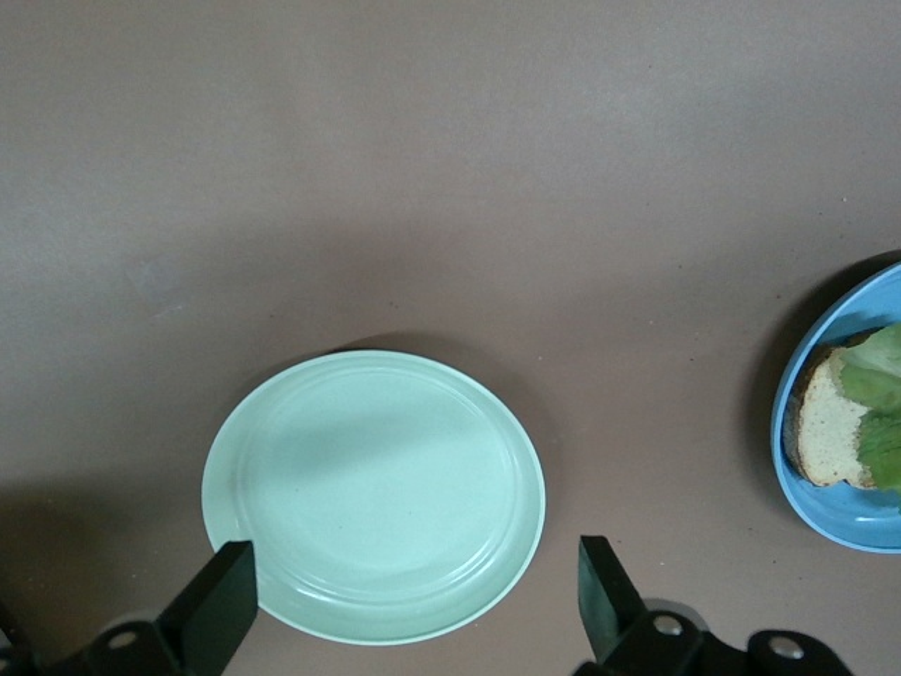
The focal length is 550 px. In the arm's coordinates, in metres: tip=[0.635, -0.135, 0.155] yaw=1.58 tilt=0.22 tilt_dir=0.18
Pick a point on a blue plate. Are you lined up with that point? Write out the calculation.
Blue plate: pixel (855, 517)
Spot straight below the gripper: (425, 375)
Error right in the image ≈ 0.278 m
Error up in the image ≈ -0.114 m
Image right, in the arm's axes = (cos(yaw), sin(yaw)) = (cos(1.58), sin(1.58)) = (-0.009, 1.000)
Image up, in the arm's axes = (-sin(yaw), cos(yaw)) = (-1.000, -0.009)
Move = error right * image right + error up * image up = 0.278 * (-0.009, 1.000) + (-0.114) * (-1.000, -0.009) = (0.111, 0.279) m
Goal = tip + move = (0.635, -0.135) + (0.111, 0.279) = (0.746, 0.144) m
Distance to move = sqrt(0.111^2 + 0.279^2) = 0.300 m
Lined up (within 0.02 m)? 0.300 >= 0.02, so no
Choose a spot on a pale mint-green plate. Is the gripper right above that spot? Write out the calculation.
Pale mint-green plate: pixel (380, 479)
Spot straight below the gripper: (425, 375)
Error right in the image ≈ -0.030 m
Error up in the image ≈ -0.072 m
Image right, in the arm's axes = (cos(yaw), sin(yaw)) = (cos(1.58), sin(1.58)) = (-0.009, 1.000)
Image up, in the arm's axes = (-sin(yaw), cos(yaw)) = (-1.000, -0.009)
Move = error right * image right + error up * image up = -0.030 * (-0.009, 1.000) + (-0.072) * (-1.000, -0.009) = (0.072, -0.029) m
Goal = tip + move = (0.635, -0.135) + (0.072, -0.029) = (0.707, -0.164) m
Distance to move = sqrt(0.072^2 + (-0.029)^2) = 0.078 m
Lined up (within 0.02 m)? 0.078 >= 0.02, so no
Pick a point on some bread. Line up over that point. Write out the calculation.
Bread: pixel (821, 428)
Spot straight below the gripper: (425, 375)
Error right in the image ≈ 0.237 m
Error up in the image ≈ -0.043 m
Image right, in the arm's axes = (cos(yaw), sin(yaw)) = (cos(1.58), sin(1.58)) = (-0.009, 1.000)
Image up, in the arm's axes = (-sin(yaw), cos(yaw)) = (-1.000, -0.009)
Move = error right * image right + error up * image up = 0.237 * (-0.009, 1.000) + (-0.043) * (-1.000, -0.009) = (0.041, 0.237) m
Goal = tip + move = (0.635, -0.135) + (0.041, 0.237) = (0.676, 0.102) m
Distance to move = sqrt(0.041^2 + 0.237^2) = 0.241 m
Lined up before the move (within 0.02 m)? 0.241 >= 0.02, so no
